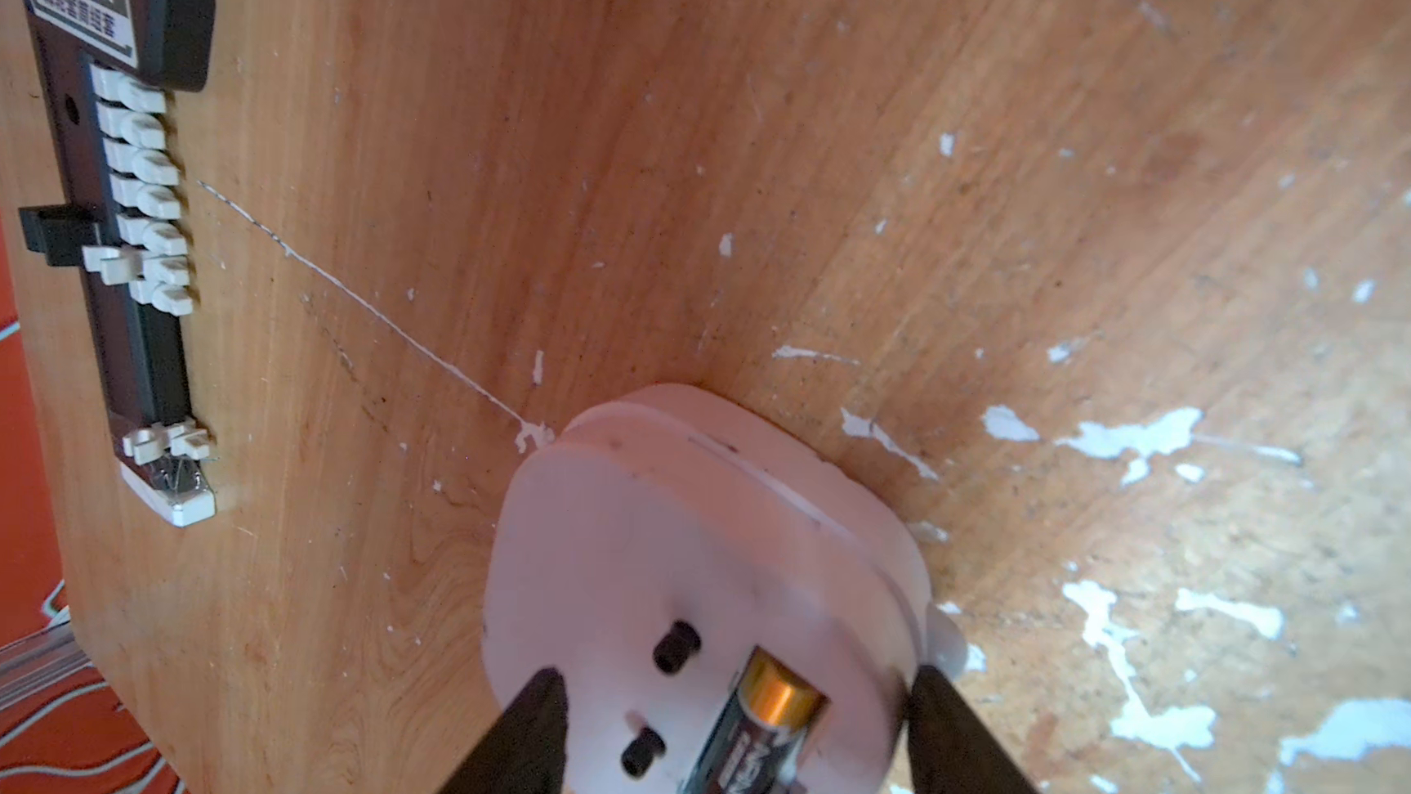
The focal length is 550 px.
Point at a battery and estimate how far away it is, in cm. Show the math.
Position in the image: (734, 777)
Edges: (707, 741), (775, 778)
Span in pixels = √((775 − 707)² + (778 − 741)²) = 77 px
Actual span ≈ 1.3 cm
Distance = focal length × actual span / span in pixels = 550 × 1.3 / 77 = 9.3 cm
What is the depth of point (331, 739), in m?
0.28
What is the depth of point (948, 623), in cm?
11.6
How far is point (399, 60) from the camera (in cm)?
14.1
